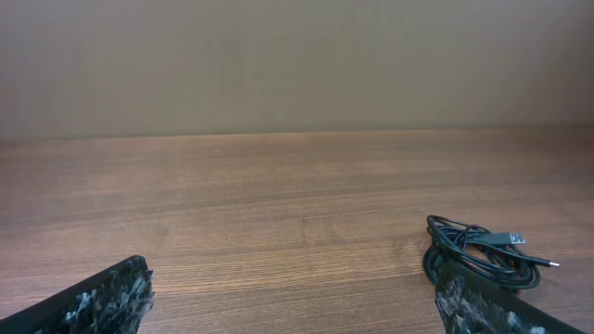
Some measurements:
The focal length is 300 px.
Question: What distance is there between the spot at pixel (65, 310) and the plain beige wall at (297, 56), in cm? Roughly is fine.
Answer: It's about 56 cm.

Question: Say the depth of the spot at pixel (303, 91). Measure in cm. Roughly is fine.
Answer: Approximately 60 cm.

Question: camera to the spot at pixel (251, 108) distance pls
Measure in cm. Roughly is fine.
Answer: It's 61 cm away.

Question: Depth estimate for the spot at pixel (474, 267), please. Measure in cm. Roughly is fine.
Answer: It's about 29 cm away.

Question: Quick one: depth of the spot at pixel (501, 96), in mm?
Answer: Maybe 682 mm.

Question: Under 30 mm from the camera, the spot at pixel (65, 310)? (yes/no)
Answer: No

